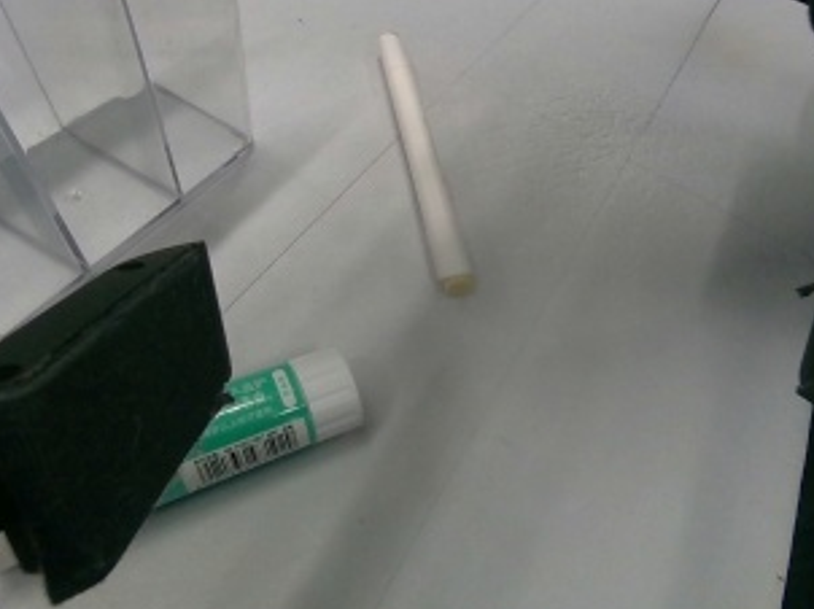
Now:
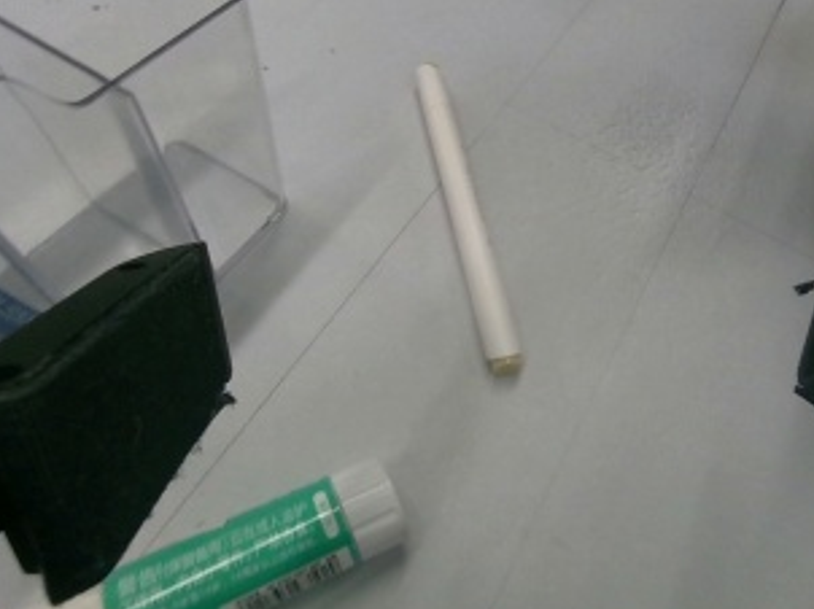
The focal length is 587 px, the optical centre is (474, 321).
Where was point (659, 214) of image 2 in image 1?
[600, 173]
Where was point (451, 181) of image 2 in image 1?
[410, 130]
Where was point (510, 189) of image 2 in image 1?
[465, 145]
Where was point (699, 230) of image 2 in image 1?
[636, 189]
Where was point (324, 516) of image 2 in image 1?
[283, 389]
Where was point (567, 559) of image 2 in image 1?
[511, 454]
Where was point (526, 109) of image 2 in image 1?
[481, 80]
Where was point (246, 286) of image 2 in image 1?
[213, 210]
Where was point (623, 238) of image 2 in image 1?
[568, 191]
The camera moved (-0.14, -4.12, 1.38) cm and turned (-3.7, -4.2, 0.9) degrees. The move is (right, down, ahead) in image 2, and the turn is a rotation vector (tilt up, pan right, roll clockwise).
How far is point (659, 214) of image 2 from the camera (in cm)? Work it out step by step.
Match in image 1: (600, 173)
Lens distortion: small
Corrected for the turn = (600, 173) rotated by (3.7, 4.2, -0.9) degrees = (646, 126)
Parallax in y = 126 − 214 = -88 px
Pixels from centre = 126 − 321 = -195 px
Depth = (focal length × move down − pixels from centre × move ahead) ÷ parallax = (587 × (-4.12) − (-195) × 1.38) ÷ (-88) = (-2418.44 − (-269.1)) ÷ (-88) = -2149.34 ÷ (-88) = 24.4 cm
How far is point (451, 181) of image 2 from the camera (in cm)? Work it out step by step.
Match in image 1: (410, 130)
Lens distortion: small
Corrected for the turn = (410, 130) rotated by (3.7, 4.2, -0.9) degrees = (449, 89)
Parallax in y = 89 − 181 = -92 px
Pixels from centre = 89 − 321 = -232 px
Depth = (focal length × move down − pixels from centre × move ahead) ÷ parallax = (587 × (-4.12) − (-232) × 1.38) ÷ (-92) = (-2418.44 − (-320.16)) ÷ (-92) = -2098.28 ÷ (-92) = 22.8 cm
